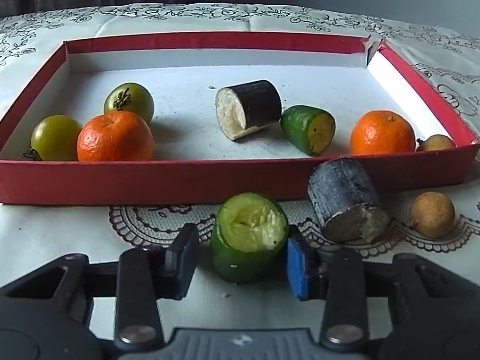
Operator: Consider two statements: the orange at <119, 135> is to the right of the green cucumber chunk at <308, 127>, and the orange at <119, 135> is to the left of the green cucumber chunk at <308, 127>. Which statement fails, the first claim or the second claim?
Robot: the first claim
Operator: If a marble started at the red tray at <358, 73> and rolled straight toward the right edge of the photo, would it cross the photo's centre line?
Robot: no
